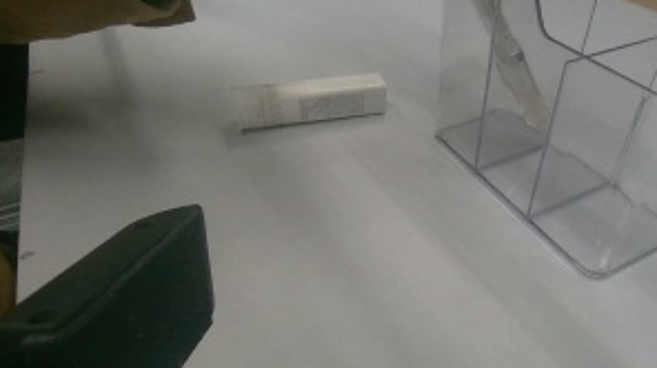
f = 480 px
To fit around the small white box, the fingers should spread 0.9 in.
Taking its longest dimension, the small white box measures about 3.4 in.
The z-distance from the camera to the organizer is 6.0 in.
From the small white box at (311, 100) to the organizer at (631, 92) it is 6.9 in.
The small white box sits 11.0 in from the camera.
